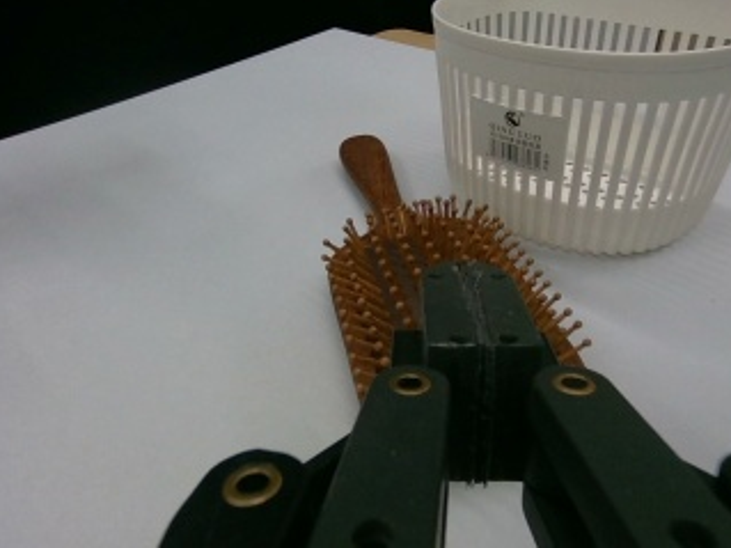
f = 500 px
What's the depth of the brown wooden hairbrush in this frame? 0.221 metres, roughly.
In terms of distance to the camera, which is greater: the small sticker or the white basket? The small sticker, I'd say.
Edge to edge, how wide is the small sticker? It's about 0.024 metres across.
